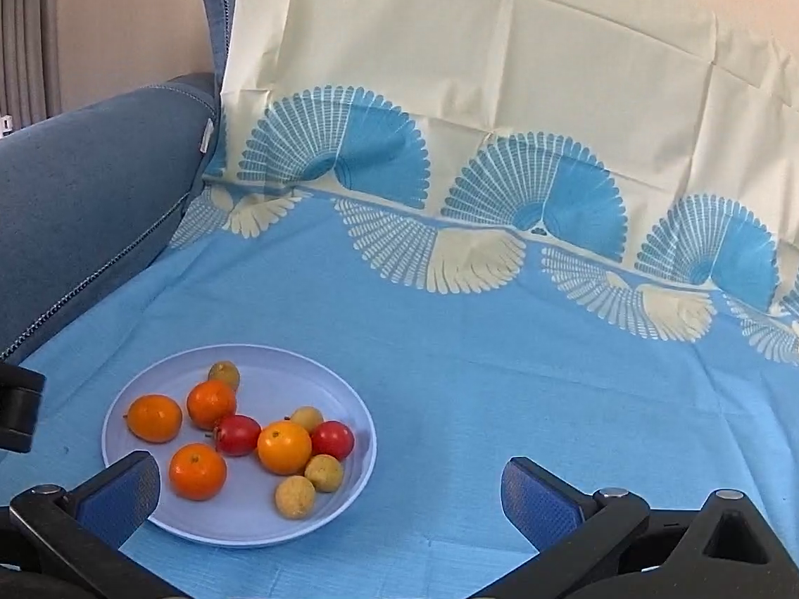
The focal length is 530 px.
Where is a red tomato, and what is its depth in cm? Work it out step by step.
Location: (334, 439)
Edges: (312, 434), (353, 445)
Apparent size = √((353 - 312)² + (445 - 434)²) = 42 px
Real size ≈ 3.0 cm
Depth = focal length × real size / apparent size = 530 × 3.0 / 42 = 37.9 cm
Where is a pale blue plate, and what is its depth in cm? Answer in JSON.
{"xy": [279, 382], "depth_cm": 42.7}
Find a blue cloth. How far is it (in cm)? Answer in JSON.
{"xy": [467, 382], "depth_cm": 46.7}
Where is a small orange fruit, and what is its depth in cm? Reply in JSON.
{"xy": [154, 417], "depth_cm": 35.6}
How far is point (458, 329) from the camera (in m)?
0.53
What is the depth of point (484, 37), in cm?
60.3
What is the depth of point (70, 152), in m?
0.47
